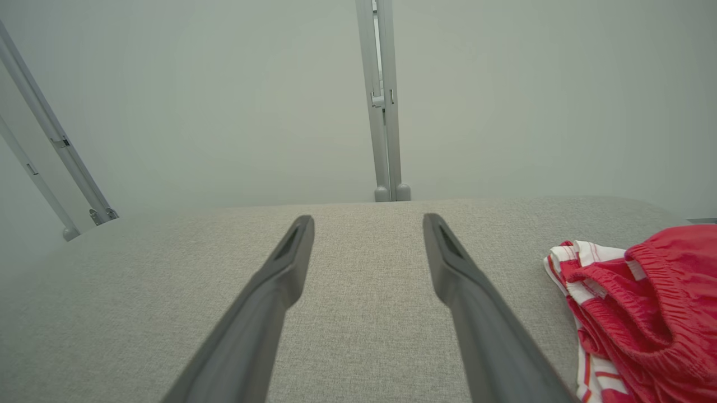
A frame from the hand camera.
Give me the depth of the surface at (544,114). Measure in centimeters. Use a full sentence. The estimated depth of the surface at (544,114) from the camera is 57.2 cm.
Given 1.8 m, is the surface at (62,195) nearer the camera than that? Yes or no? Yes.
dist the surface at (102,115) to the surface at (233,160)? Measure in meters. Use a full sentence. The straight-line distance between the surface at (102,115) and the surface at (233,160) is 0.392 m.
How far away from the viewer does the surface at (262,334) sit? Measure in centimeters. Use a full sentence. The estimated depth of the surface at (262,334) from the camera is 6.6 cm.
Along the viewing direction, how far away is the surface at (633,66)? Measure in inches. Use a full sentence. The camera sees the surface at (633,66) at a depth of 19.9 in.
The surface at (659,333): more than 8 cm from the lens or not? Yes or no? Yes.
